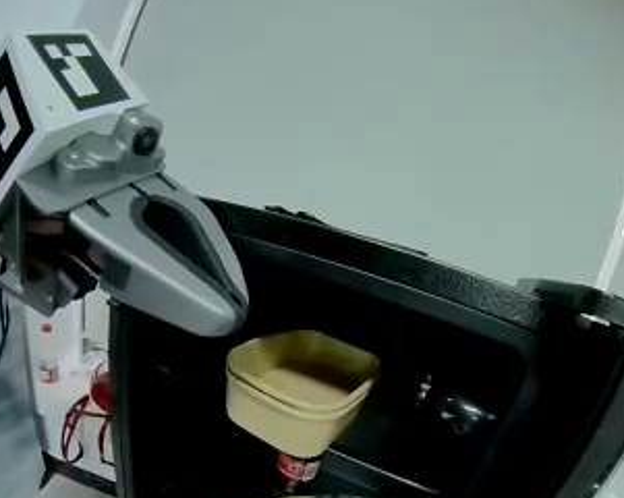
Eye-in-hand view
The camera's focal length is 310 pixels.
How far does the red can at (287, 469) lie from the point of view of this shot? 33.6 cm.
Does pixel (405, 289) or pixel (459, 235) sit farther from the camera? Pixel (459, 235).
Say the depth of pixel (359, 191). 92.8 cm.
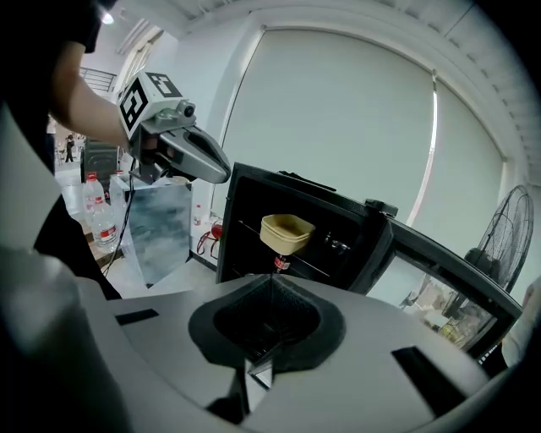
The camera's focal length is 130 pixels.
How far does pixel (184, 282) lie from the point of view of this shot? 93.0 cm.
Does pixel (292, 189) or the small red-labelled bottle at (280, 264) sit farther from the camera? The small red-labelled bottle at (280, 264).
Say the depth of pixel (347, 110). 71.2 cm.
